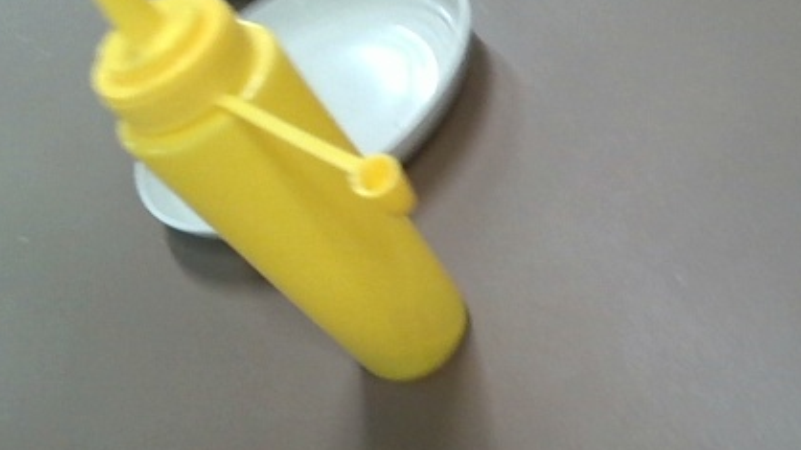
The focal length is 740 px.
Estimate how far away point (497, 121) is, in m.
0.340
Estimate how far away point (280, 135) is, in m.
0.158
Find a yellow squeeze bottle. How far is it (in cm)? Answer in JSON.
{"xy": [213, 108], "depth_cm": 17.2}
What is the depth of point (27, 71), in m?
0.584
